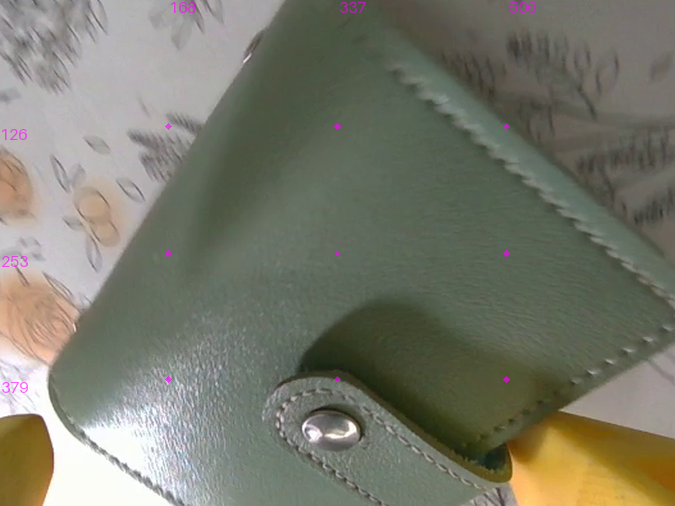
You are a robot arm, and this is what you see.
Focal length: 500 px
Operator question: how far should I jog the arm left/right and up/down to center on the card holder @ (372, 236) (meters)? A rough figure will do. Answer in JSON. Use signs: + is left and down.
{"left_m": -0.01, "down_m": -0.04}
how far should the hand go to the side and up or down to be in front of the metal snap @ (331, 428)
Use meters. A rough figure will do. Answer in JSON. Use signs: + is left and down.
{"left_m": -0.01, "down_m": -0.01}
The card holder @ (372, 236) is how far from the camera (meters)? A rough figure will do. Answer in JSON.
{"value_m": 0.07}
